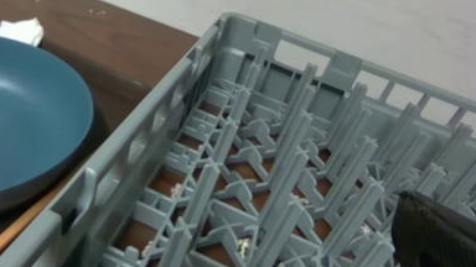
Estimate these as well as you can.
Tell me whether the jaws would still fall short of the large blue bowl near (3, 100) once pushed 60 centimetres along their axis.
No.
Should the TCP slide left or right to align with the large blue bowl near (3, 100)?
Left.
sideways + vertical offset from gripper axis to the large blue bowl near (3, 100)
Left: 17.1 centimetres, then down: 9.8 centimetres.
